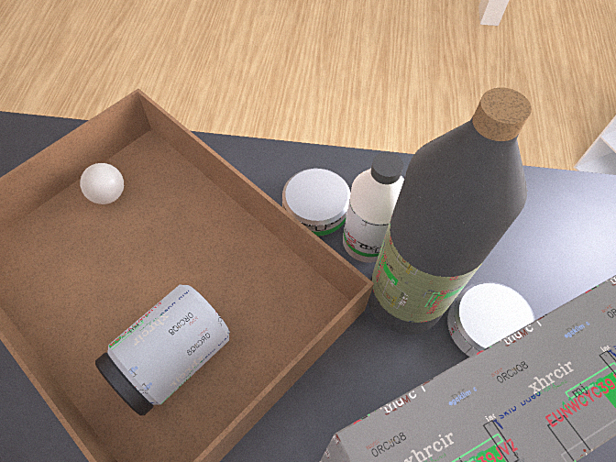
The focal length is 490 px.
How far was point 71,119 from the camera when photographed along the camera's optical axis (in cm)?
70.0

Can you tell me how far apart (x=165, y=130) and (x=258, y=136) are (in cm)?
84.6

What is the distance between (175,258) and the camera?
0.588 meters

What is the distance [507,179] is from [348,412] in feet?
0.979

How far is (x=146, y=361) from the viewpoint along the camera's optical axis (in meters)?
0.449

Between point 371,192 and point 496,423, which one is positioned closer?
point 496,423

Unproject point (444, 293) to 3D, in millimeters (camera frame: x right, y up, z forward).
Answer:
(124, -57, 451)

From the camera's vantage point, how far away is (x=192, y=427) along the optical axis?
0.493m

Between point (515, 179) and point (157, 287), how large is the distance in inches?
16.01

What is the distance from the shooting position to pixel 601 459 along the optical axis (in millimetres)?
495

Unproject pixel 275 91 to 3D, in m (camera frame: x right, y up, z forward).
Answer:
(-0.106, 0.454, 1.576)

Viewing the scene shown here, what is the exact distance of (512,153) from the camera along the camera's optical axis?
32.5 cm

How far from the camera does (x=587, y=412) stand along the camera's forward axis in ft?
0.757

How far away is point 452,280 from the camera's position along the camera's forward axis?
0.424 meters

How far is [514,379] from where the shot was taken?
0.237m

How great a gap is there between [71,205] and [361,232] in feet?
1.242

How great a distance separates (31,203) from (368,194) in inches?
16.91

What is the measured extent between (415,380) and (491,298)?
0.399 feet

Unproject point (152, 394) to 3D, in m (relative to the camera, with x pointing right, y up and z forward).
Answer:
(-0.147, -0.154, 0.452)
